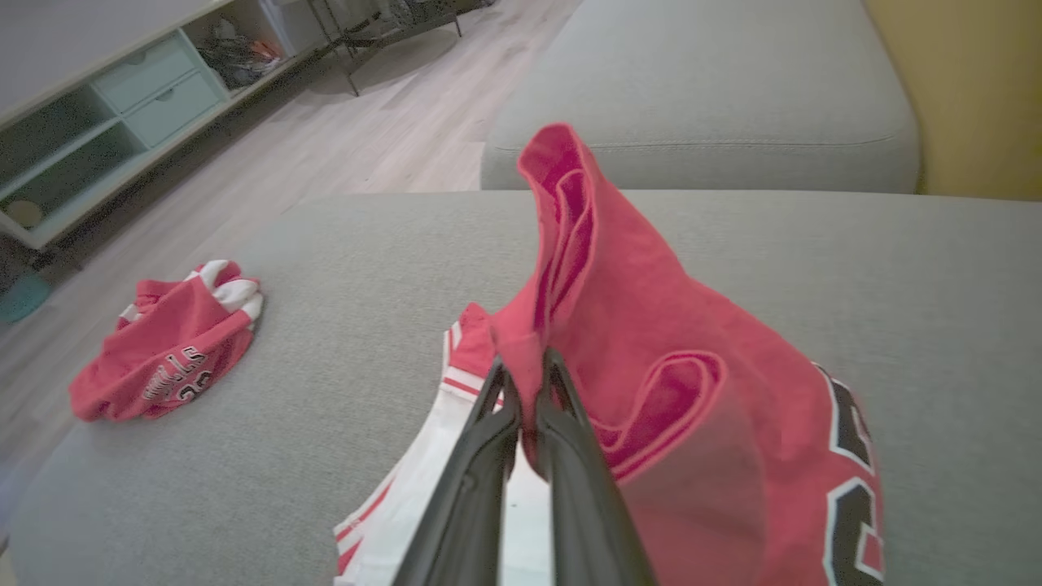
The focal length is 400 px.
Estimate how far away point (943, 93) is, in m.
0.423
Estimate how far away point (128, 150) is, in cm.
169.4
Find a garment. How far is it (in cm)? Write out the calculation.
Location: (175, 344)
Edges: (123, 419), (229, 261)
Apparent size = √((229 - 123)² + (419 - 261)²) = 190 px
Actual size ≈ 16.2 cm
Depth = focal length × actual size / apparent size = 400 × 16.2 / 190 = 34.1 cm
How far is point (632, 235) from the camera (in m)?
0.139
